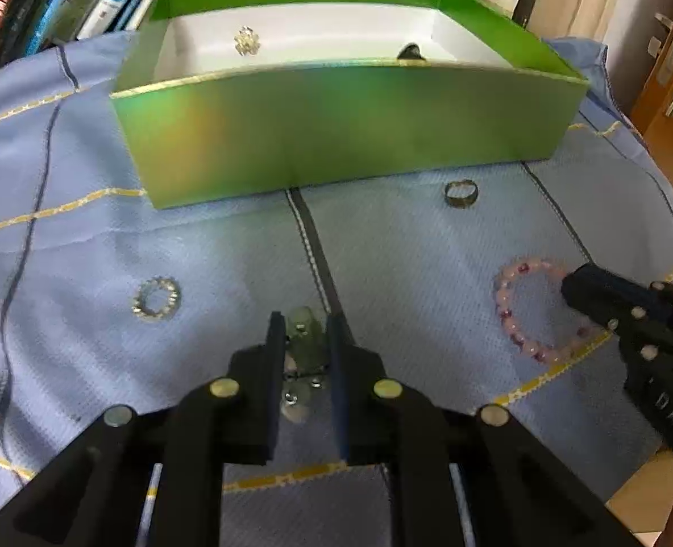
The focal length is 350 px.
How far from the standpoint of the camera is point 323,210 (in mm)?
175

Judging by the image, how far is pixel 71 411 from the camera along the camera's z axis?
0.107 metres

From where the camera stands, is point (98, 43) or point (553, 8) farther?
point (553, 8)

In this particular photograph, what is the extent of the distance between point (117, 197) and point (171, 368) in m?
0.106

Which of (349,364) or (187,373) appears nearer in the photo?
(349,364)

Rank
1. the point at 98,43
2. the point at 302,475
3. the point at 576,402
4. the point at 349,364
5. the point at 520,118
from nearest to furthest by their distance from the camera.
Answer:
the point at 349,364
the point at 302,475
the point at 576,402
the point at 520,118
the point at 98,43

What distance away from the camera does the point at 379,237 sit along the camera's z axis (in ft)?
0.562

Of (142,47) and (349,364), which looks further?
(142,47)

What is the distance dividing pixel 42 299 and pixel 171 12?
0.255 m

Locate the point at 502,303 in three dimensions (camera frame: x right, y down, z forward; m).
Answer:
(0.084, 0.017, 0.162)

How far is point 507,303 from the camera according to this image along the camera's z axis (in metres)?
0.162

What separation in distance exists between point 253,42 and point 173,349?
0.853ft

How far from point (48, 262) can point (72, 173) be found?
69mm

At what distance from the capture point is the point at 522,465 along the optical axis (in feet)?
0.188

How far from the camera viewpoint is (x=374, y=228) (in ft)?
0.571

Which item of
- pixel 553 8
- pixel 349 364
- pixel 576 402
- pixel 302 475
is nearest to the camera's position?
pixel 349 364

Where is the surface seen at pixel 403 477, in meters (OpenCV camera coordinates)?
(0.013, 0.037, 0.055)

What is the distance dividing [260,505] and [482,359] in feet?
0.364

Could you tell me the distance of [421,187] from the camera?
0.626 ft

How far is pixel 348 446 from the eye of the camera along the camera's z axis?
0.067 m

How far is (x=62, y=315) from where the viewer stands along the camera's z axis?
12.7cm

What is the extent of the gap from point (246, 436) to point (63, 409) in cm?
10.6

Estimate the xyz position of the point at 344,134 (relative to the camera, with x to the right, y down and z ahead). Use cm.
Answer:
(0.5, -6.5, 15.5)
